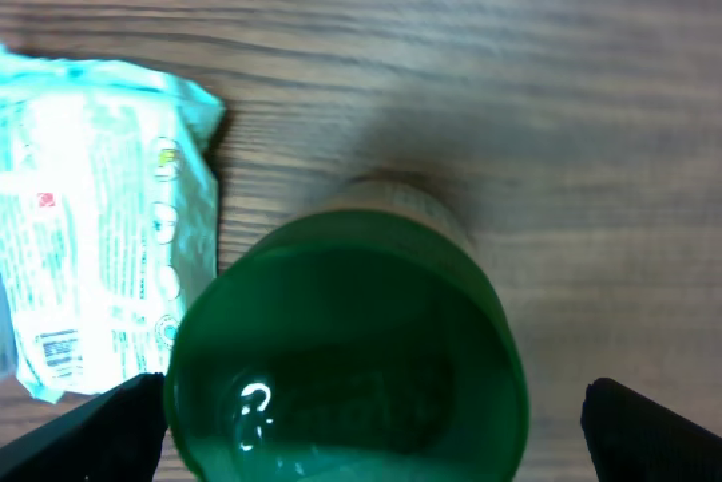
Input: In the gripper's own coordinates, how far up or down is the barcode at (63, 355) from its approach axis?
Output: Down by 1.1 in
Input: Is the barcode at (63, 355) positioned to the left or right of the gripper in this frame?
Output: Left
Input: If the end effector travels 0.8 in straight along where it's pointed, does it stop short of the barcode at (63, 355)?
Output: Yes
